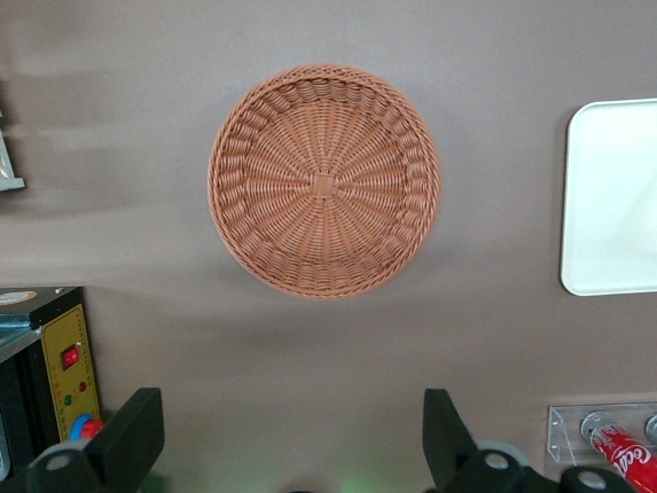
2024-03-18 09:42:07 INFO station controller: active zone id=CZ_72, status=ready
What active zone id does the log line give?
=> CZ_72
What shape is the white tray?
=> Rectangular with rounded corners
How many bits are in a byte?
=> Eight
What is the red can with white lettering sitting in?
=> A clear container
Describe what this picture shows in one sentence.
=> A round woven basket sits on a grey surface, with a white tray to the right, a black and yellow machine at the left, a red can in a clear container at the lower right, and dark gripper fingers at the bottom.
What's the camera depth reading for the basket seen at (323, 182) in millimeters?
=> ~598 millimeters
